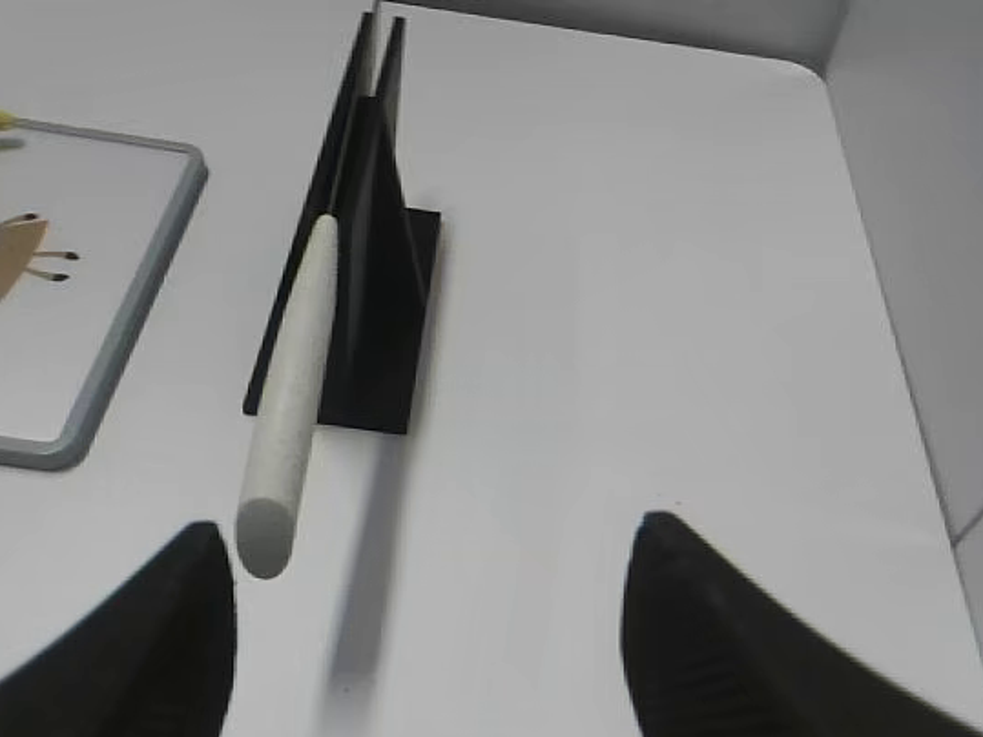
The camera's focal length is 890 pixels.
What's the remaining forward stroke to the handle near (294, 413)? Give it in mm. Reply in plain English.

Counting only the direction the gripper points, the handle near (294, 413) is ahead of the jaw tips by 157 mm.

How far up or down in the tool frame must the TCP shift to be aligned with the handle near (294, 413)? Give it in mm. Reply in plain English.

For the arm to point straight at the handle near (294, 413), its up/down shift in the gripper's frame is 46 mm down.

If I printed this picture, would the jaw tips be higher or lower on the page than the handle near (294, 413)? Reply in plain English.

The jaw tips are lower in the picture.

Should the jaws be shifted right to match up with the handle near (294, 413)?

No.

